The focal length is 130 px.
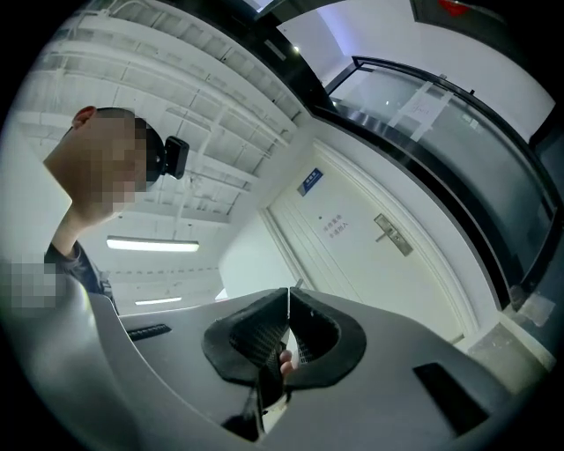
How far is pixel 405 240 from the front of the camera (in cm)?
67.5

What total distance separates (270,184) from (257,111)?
0.82 meters

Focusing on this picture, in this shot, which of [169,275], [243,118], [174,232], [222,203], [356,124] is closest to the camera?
[356,124]

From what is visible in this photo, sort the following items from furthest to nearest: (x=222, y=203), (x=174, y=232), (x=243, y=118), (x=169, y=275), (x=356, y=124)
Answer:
(x=169, y=275)
(x=222, y=203)
(x=174, y=232)
(x=243, y=118)
(x=356, y=124)

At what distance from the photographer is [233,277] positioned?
1710 mm

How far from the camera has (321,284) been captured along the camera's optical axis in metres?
1.01

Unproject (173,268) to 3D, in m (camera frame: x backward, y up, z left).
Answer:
(-2.134, -0.897, 2.206)

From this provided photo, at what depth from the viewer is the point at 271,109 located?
111.6cm

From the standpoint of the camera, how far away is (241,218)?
174.3 centimetres

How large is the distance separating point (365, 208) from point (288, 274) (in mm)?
846

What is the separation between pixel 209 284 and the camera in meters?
3.29

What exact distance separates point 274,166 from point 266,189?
0.932 ft

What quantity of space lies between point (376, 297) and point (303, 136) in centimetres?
159.4

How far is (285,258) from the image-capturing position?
118.2cm

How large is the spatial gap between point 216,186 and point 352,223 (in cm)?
157.0

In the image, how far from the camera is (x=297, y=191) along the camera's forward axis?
49.67 inches

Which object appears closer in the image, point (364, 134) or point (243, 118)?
point (364, 134)

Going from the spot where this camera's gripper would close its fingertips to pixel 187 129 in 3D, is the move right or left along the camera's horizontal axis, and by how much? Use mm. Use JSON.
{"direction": "left", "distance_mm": 909}

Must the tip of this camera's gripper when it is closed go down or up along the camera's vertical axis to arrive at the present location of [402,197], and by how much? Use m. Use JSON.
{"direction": "up", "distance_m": 0.220}

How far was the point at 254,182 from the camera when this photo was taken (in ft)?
5.41

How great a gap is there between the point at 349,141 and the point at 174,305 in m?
5.66

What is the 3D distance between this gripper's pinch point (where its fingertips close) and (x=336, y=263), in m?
0.98

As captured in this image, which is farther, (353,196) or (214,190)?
(214,190)

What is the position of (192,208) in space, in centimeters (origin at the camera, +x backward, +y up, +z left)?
(-159.7, 20.3, 123.8)

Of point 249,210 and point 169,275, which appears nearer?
point 249,210

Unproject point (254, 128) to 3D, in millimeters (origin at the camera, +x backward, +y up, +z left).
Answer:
(-1195, 988, 307)

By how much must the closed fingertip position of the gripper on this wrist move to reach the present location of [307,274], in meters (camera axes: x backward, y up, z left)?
(-0.989, -0.387, -0.207)
